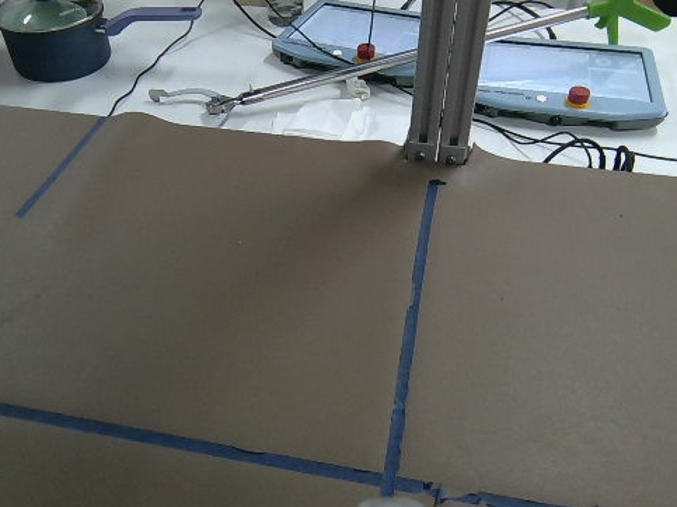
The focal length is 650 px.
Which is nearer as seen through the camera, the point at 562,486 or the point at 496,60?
the point at 562,486

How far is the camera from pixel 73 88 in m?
1.03

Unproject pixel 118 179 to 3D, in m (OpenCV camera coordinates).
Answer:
(-0.232, -0.077, 0.682)

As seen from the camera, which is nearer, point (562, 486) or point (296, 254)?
point (562, 486)

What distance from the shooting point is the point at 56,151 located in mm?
722

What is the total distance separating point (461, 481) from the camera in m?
0.43

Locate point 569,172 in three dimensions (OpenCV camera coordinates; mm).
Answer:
(244, -85, 688)

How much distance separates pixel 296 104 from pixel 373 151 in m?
0.30

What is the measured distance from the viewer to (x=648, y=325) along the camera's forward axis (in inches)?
21.00

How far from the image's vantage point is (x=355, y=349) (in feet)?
1.69

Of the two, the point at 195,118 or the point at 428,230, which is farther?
the point at 195,118

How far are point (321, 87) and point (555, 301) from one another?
592mm

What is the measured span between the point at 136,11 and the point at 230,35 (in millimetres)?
190

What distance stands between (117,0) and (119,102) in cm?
39.9

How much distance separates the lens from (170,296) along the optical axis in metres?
0.56

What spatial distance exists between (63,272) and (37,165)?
0.18 m

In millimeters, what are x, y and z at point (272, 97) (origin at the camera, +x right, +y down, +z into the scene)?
(-99, -235, 980)

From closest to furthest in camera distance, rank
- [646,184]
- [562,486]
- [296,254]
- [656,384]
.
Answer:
[562,486] < [656,384] < [296,254] < [646,184]

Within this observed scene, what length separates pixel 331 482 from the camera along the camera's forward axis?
431mm

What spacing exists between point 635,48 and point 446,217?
634 mm

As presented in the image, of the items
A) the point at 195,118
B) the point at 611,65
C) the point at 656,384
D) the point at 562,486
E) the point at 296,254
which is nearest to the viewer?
the point at 562,486

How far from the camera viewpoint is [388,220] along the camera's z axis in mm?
631

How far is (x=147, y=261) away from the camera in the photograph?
59.1 centimetres
